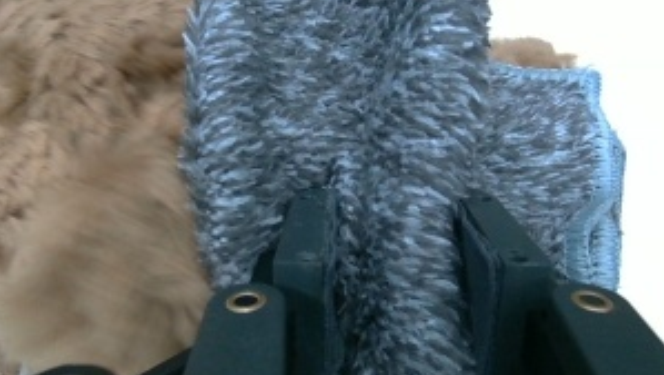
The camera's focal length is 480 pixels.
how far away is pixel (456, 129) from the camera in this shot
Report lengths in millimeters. around 93 mm
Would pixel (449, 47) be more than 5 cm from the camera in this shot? yes
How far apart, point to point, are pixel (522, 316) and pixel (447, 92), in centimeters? around 4.4 cm
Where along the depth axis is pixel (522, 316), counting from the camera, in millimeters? around 72 mm
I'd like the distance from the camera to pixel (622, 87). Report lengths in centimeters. around 23.2 cm
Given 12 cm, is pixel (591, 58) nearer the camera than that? no
